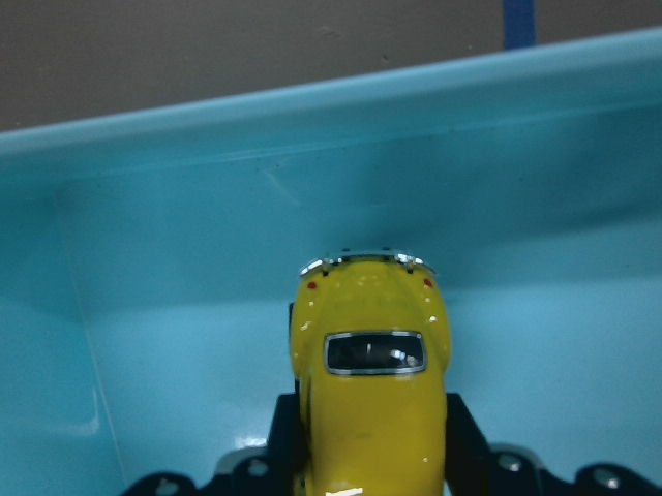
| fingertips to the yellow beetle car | 43 mm |
